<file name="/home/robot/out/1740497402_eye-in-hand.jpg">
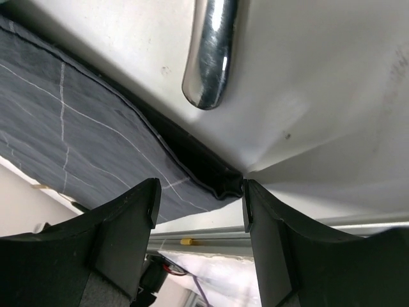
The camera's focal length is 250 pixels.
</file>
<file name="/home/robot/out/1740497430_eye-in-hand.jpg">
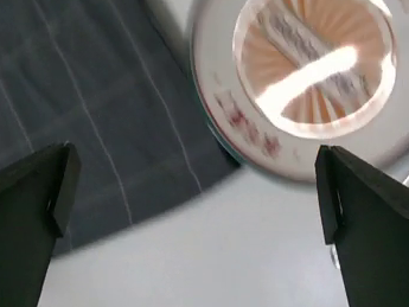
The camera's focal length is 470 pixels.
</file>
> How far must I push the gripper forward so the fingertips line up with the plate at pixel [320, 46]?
0.167 metres ahead.
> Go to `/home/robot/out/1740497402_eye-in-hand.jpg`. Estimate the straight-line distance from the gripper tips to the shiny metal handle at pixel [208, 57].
Around 0.078 metres, I'd say.
